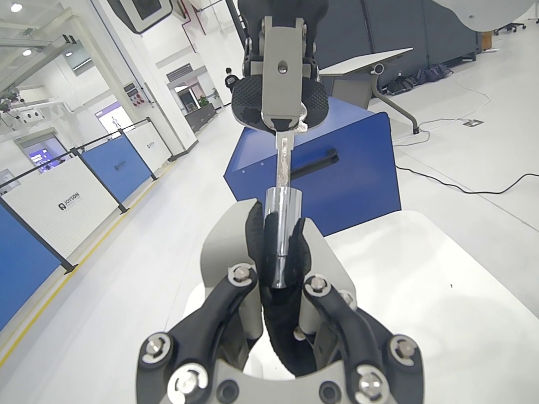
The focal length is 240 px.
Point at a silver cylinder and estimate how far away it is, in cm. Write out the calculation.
Pixel: (283, 201)
Endpoints: (283, 186), (283, 288)
Span in the image = 288 - 186 = 102 px
Real span ≈ 4.9 cm
Distance = focal length × real span / span in the image = 240 × 4.9 / 102 = 11.5 cm
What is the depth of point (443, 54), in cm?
358.2
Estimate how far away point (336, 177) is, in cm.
58.9
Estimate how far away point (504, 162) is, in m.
1.515
